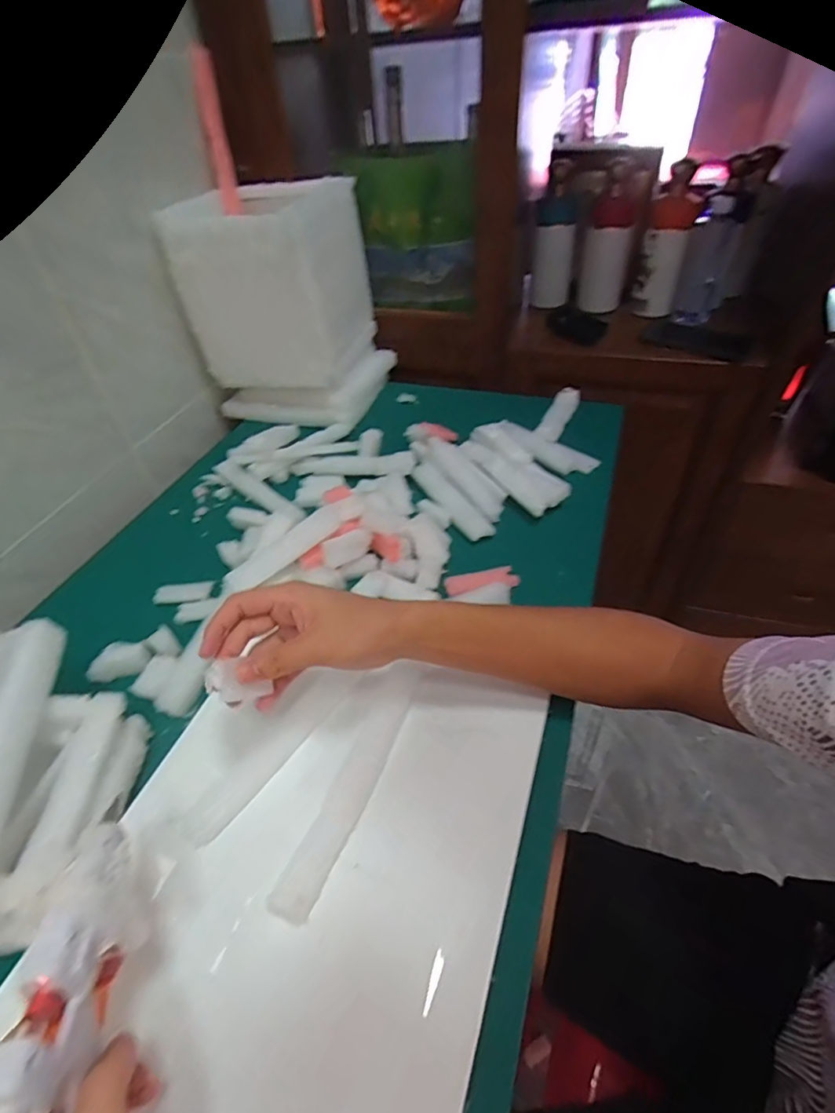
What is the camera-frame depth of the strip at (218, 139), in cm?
72.4
